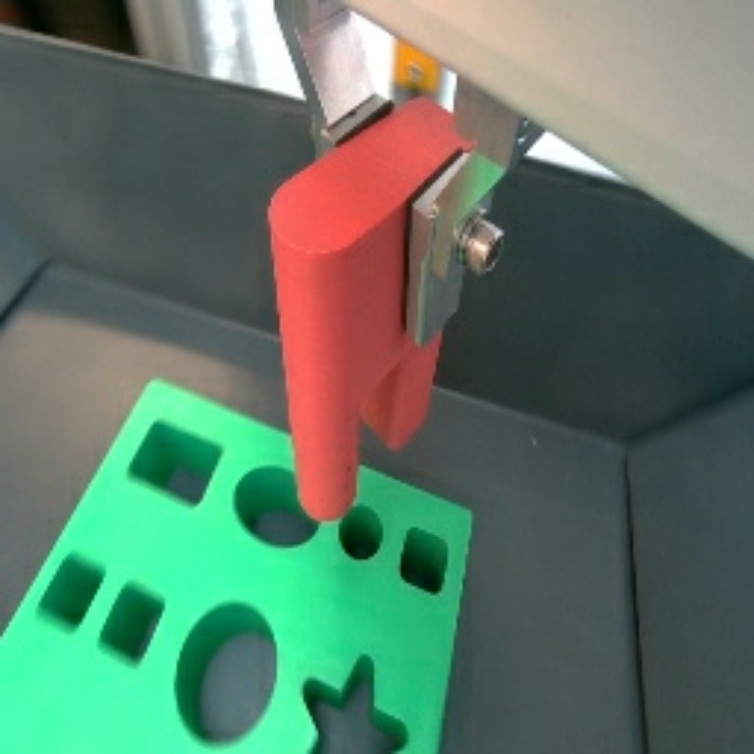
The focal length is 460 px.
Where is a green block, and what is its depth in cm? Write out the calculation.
Location: (175, 555)
Edge pixels: (45, 568), (463, 568)
Apparent span = 463 − 45 = 418 px
True span ≈ 24.1 cm
Distance = focal length × true span ÷ apparent span = 460 × 24.1 ÷ 418 = 26.5 cm
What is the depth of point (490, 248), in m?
0.112
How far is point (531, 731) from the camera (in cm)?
27.9
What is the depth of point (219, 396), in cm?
37.9
